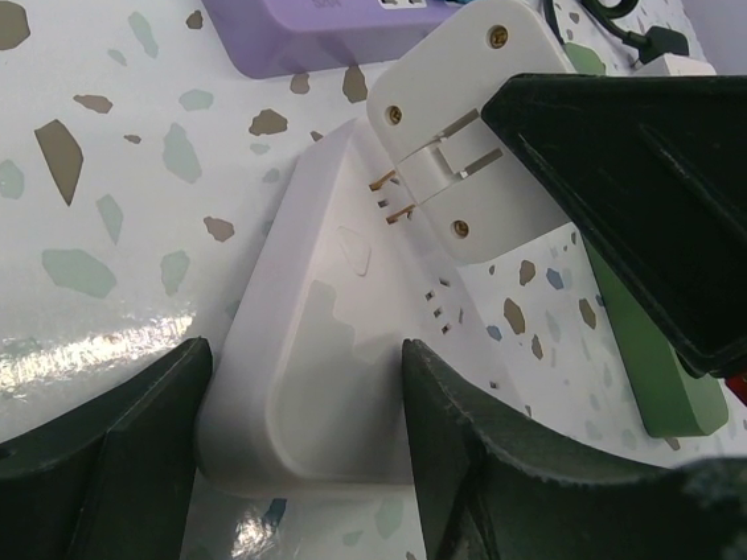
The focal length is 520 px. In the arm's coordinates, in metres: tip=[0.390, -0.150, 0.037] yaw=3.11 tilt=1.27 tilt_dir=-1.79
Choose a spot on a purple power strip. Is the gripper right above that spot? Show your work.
Purple power strip: at (295, 8)
Where the gripper would land: (303, 349)
Error right in the image ≈ -0.008 m
Error up in the image ≈ 0.124 m
Image right, in the arm's axes = (cos(yaw), sin(yaw)) = (cos(3.11), sin(3.11)) = (-1.000, 0.032)
Image up, in the arm's axes = (-sin(yaw), cos(yaw)) = (-0.032, -1.000)
Move = error right × image right + error up × image up = -0.008 × (-1.000, 0.032) + 0.124 × (-0.032, -1.000) = (0.004, -0.124) m
Goal = tip + move = (0.390, -0.150) + (0.004, -0.124) = (0.394, -0.274) m
Distance to move = √(0.004² + (-0.124)²) = 0.124 m
Lined up (within 0.02 m)? 0.124 ≥ 0.02, so no
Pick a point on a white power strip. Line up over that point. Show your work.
White power strip: at (302, 415)
Where the gripper would land: (303, 349)
Error right in the image ≈ -0.009 m
Error up in the image ≈ -0.019 m
Image right, in the arm's axes = (cos(yaw), sin(yaw)) = (cos(3.11), sin(3.11)) = (-1.000, 0.032)
Image up, in the arm's axes = (-sin(yaw), cos(yaw)) = (-0.032, -1.000)
Move = error right × image right + error up × image up = -0.009 × (-1.000, 0.032) + (-0.019) × (-0.032, -1.000) = (0.010, 0.019) m
Goal = tip + move = (0.390, -0.150) + (0.010, 0.019) = (0.400, -0.131) m
Distance to move = √(0.010² + 0.019²) = 0.021 m
Lined up before moving (within 0.02 m)? 0.021 ≥ 0.02, so no
